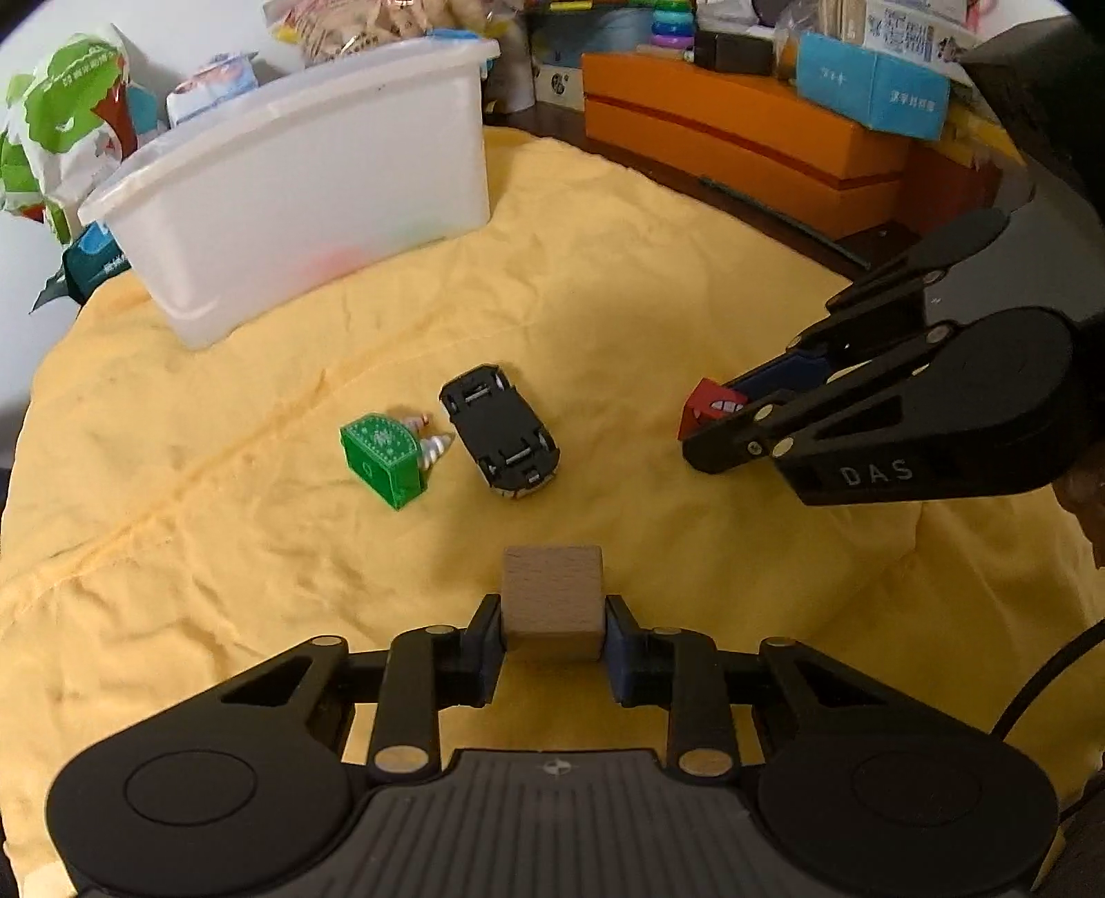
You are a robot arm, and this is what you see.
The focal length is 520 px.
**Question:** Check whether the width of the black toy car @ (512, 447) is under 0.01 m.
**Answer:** No

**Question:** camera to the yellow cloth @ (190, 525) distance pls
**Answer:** 0.187 m

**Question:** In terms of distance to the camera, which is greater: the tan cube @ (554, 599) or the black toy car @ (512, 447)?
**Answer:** The black toy car

